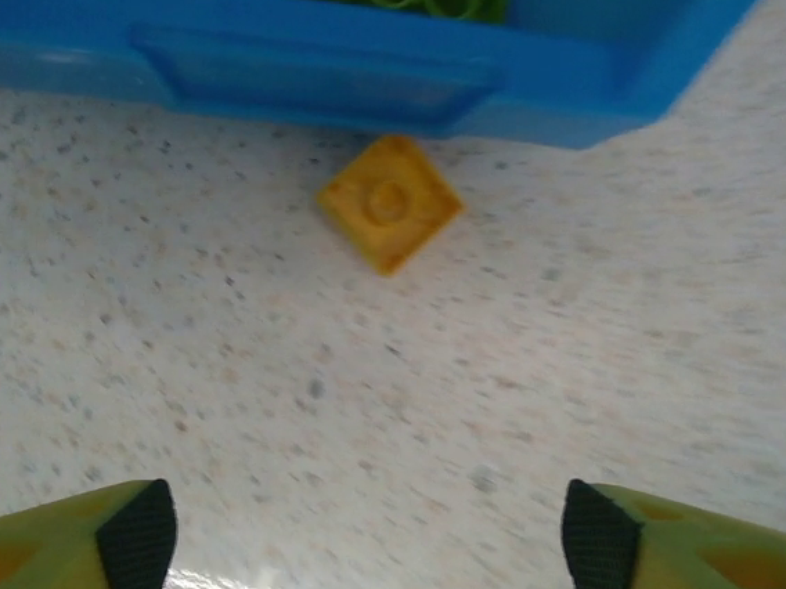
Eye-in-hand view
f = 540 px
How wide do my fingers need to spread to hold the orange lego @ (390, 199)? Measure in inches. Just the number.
1.2
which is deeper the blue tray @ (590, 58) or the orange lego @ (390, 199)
orange lego
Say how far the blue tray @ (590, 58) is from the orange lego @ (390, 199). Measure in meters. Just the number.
0.062
